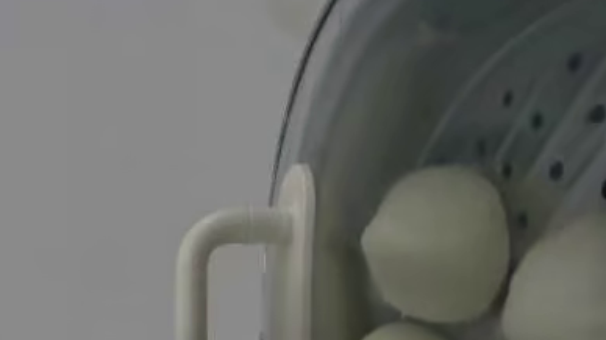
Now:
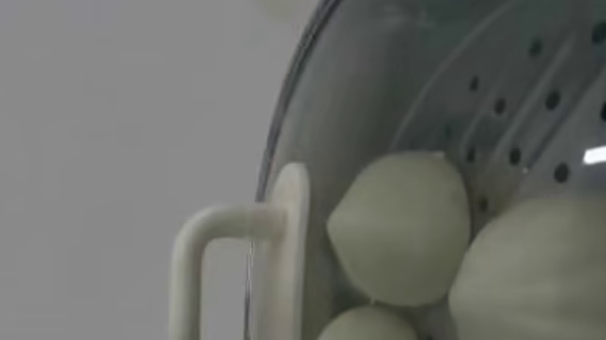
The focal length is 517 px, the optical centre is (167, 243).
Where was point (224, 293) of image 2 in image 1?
[237, 292]
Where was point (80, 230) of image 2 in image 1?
[84, 243]
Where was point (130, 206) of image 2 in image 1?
[132, 214]
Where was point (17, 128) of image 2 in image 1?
[8, 147]
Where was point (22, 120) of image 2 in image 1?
[12, 138]
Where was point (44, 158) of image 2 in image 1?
[39, 174]
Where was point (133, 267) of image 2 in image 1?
[142, 275]
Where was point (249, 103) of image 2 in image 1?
[242, 94]
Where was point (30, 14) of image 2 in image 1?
[8, 28]
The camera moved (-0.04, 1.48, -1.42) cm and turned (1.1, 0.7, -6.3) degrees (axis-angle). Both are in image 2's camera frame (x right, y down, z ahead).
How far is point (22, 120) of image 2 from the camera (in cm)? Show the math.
Match in image 1: (12, 138)
Lens distortion: small
Corrected for the turn = (12, 138) rotated by (-1.1, -0.7, 6.3) degrees = (18, 131)
Parallax in y = 131 − 120 = 11 px
Pixels from centre = 131 − 243 = -112 px
Depth = (focal length × move down − pixels from centre × move ahead) ÷ parallax = (517 × 1.48 − (-112) × (-1.42)) ÷ 11 = (765.16 − 159.04) ÷ 11 = 606.12 ÷ 11 = 55.1 cm
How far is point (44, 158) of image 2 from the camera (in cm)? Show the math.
Match in image 1: (39, 174)
Lens distortion: small
Corrected for the turn = (39, 174) rotated by (-1.1, -0.7, 6.3) degrees = (40, 170)
Parallax in y = 170 − 158 = 12 px
Pixels from centre = 170 − 243 = -73 px
Depth = (focal length × move down − pixels from centre × move ahead) ÷ parallax = (517 × 1.48 − (-73) × (-1.42)) ÷ 12 = (765.16 − 103.66) ÷ 12 = 661.5 ÷ 12 = 55.1 cm
